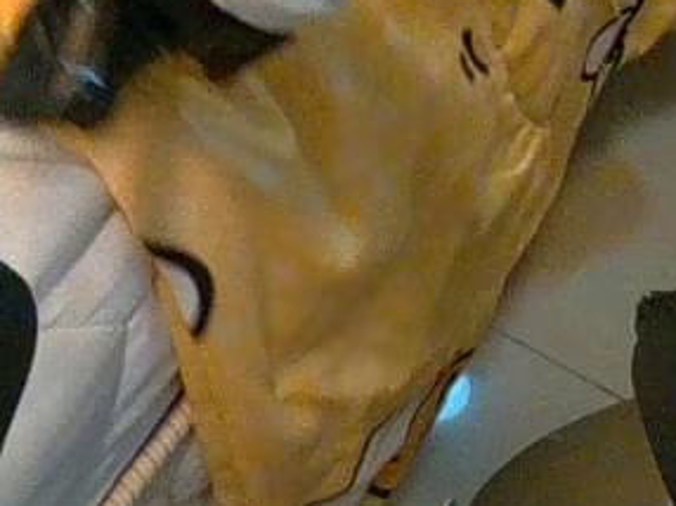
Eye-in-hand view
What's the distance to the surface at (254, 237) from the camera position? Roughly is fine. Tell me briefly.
Somewhere near 307mm.
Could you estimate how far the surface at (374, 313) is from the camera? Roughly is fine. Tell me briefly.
392mm.
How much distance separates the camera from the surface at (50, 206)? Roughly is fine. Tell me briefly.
That's 270mm.
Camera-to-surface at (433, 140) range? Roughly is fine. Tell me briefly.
I'd say 409mm.
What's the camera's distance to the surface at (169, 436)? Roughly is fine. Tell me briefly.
Its depth is about 335mm.
